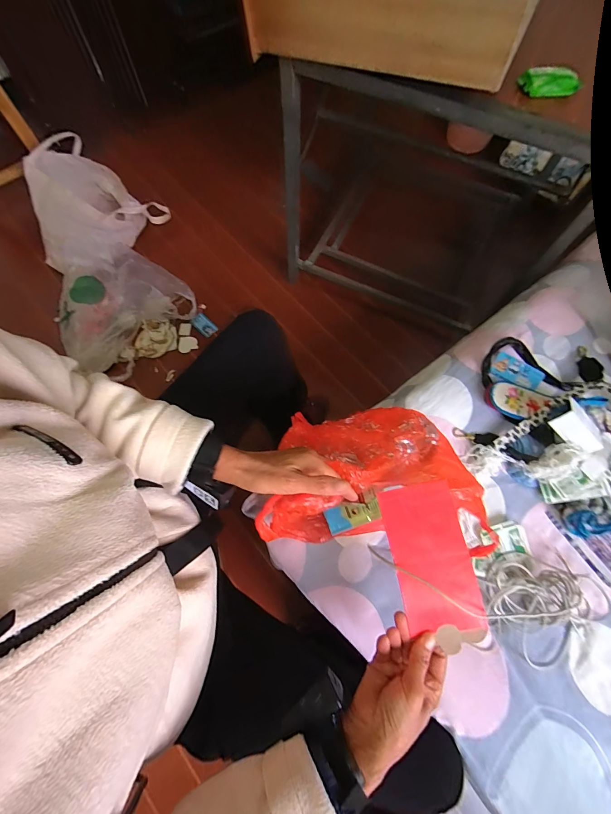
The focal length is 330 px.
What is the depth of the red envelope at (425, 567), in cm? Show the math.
Edges: (413, 484), (453, 654)
Physical span ≈ 19.3 cm
Span in pixels = √((453 - 413)² + (654 - 484)²) = 175 px
Distance = focal length × physical span / span in pixels = 330 × 19.3 / 175 = 36.4 cm
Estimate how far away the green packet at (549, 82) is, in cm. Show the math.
Edges: (516, 84), (581, 82)
Physical span ≈ 10.8 cm
Span in pixels = √((581 - 516)² + (84 - 82)²) = 65 px
Distance = focal length × physical span / span in pixels = 330 × 10.8 / 65 = 54.8 cm
